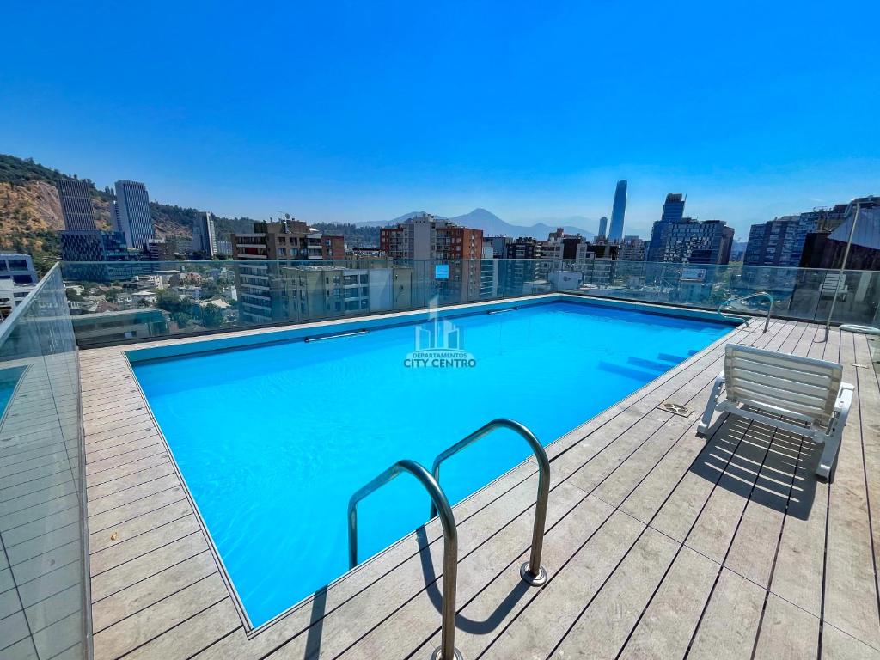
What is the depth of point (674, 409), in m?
3.289
